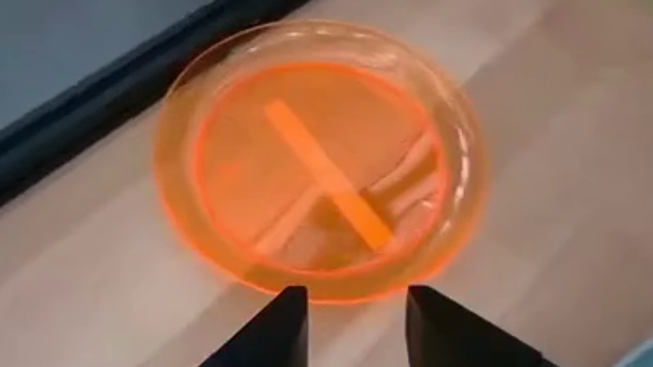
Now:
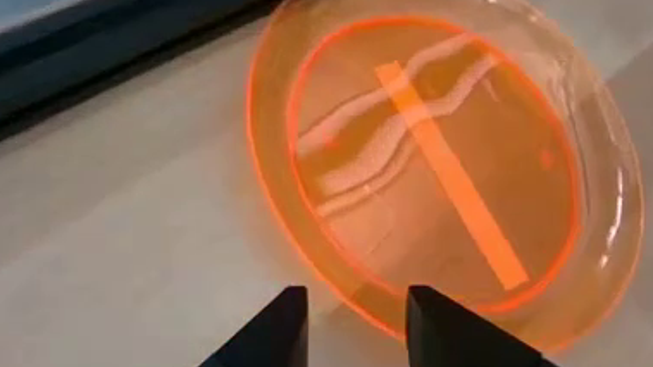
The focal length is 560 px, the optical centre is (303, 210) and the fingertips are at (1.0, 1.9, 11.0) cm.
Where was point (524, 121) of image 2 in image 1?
[390, 122]
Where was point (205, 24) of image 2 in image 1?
[126, 106]
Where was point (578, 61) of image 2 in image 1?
[437, 67]
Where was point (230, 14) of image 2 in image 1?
[145, 95]
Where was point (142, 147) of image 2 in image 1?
[83, 200]
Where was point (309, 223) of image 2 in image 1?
[208, 231]
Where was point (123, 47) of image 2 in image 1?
[60, 135]
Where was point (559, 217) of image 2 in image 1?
[420, 190]
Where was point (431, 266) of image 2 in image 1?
[311, 244]
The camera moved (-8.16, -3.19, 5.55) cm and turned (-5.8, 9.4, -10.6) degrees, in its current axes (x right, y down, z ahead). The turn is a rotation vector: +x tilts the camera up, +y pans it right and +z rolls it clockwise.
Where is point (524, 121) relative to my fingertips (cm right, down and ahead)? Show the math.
In image 1: (390, 122)
Lens distortion: small
Corrected for the turn = (390, 122) rotated by (5.8, -9.4, 10.6) degrees = (319, 74)
Disparity in x = 319 − 524 = -205 px
Pixels from centre = 319 − 303 = 16 px
Depth = (focal length × move right − pixels from centre × move ahead) ÷ disparity = (560 × (-8.16) − 16 × 5.55) ÷ (-205) = (-4569.6 − 88.8) ÷ (-205) = -4658.4 ÷ (-205) = 22.7 cm
Right of the camera = (x − centre x) × depth ÷ focal length = (524 − 303) × 22.7 ÷ 560 = 9.0 cm
Down from the camera = (y − centre y) × depth ÷ focal length = (121 − 210) × 22.7 ÷ 560 = -3.6 cm
From the fingertips = (right, down, depth) − fingertips = (9.0, -3.6, 22.7) − (1.0, 1.9, 11.0) = (8.0, -5.5, 11.7) cm
Between the fingers? no
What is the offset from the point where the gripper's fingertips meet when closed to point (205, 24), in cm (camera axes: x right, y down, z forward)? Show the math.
In image 1: (126, 106)
Lens distortion: small
Corrected for the turn = (126, 106) rotated by (5.8, -9.4, 10.6) degrees = (43, -6)
Disparity in x = 43 − 205 = -162 px
Pixels from centre = 43 − 303 = -260 px
Depth = (focal length × move right − pixels from centre × move ahead) ÷ disparity = (560 × (-8.16) − (-260) × 5.55) ÷ (-162) = (-4569.6 − (-1443)) ÷ (-162) = -3126.6 ÷ (-162) = 19.3 cm
Right of the camera = (x − centre x) × depth ÷ focal length = (205 − 303) × 19.3 ÷ 560 = -3.4 cm
Down from the camera = (y − centre y) × depth ÷ focal length = (24 − 210) × 19.3 ÷ 560 = -6.4 cm
From the fingertips = (right, down, depth) − fingertips = (-3.4, -6.4, 19.3) − (1.0, 1.9, 11.0) = (-4.4, -8.3, 8.3) cm
Between the fingers? no
